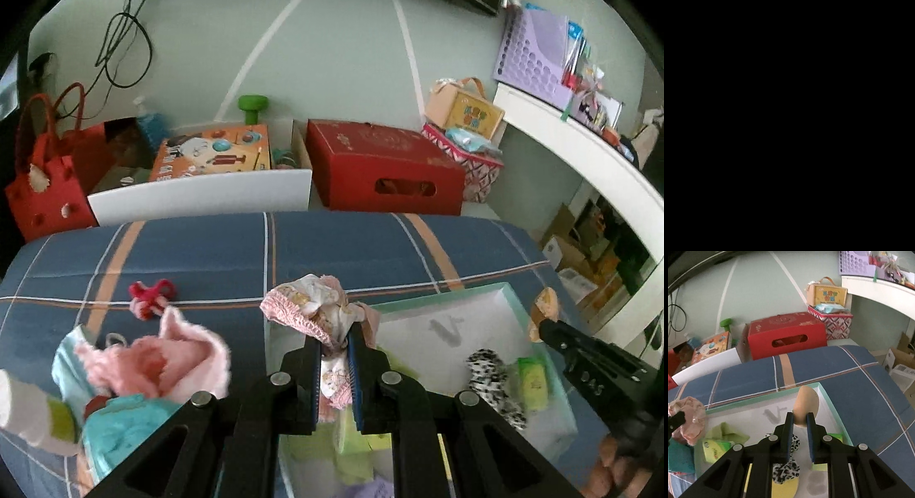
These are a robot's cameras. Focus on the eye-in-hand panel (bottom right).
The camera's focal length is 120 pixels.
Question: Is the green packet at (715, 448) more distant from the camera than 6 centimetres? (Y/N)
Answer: Y

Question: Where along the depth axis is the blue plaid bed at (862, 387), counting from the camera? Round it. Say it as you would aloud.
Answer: twenty-four centimetres

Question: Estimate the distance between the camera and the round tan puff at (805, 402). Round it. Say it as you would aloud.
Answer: twelve centimetres

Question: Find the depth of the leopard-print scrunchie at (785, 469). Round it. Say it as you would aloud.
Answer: eleven centimetres

